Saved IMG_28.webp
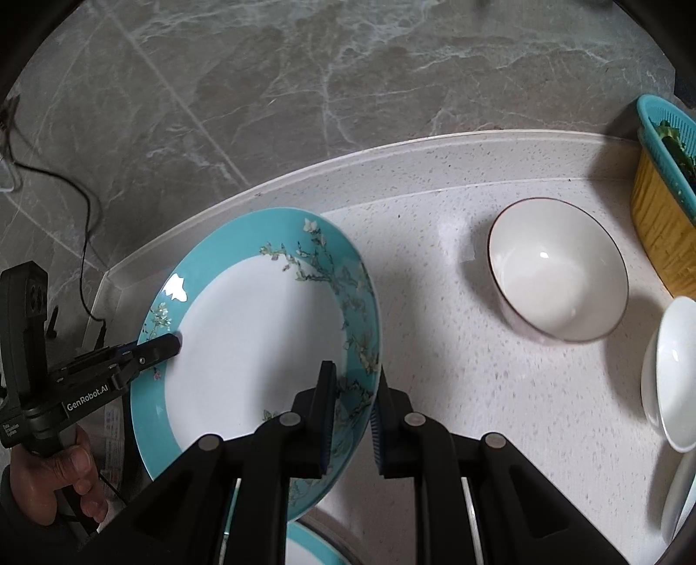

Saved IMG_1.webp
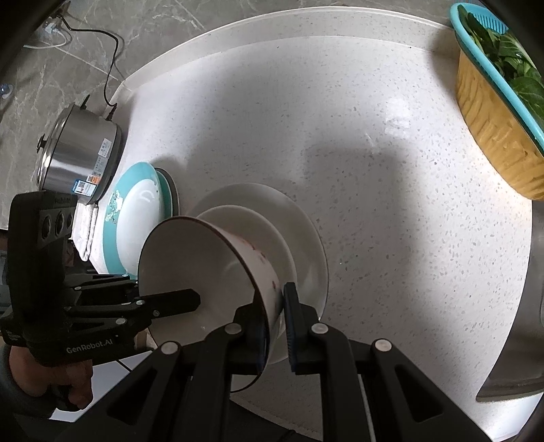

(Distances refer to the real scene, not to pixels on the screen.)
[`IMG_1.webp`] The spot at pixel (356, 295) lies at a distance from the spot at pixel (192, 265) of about 150 millimeters.
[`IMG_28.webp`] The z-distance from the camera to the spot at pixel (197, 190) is 278 millimeters.
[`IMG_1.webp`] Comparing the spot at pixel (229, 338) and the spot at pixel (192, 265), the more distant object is the spot at pixel (192, 265).
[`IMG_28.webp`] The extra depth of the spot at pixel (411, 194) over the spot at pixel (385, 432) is 207 millimeters.
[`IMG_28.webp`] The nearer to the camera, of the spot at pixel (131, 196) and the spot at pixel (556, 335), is the spot at pixel (556, 335).
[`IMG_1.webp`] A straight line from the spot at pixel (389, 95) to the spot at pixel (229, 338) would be 287 millimeters long.
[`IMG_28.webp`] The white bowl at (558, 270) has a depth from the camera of 190 millimeters.
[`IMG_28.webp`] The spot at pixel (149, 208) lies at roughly 290 millimeters from the camera.
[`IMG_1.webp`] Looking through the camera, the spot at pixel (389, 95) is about 185 millimeters away.
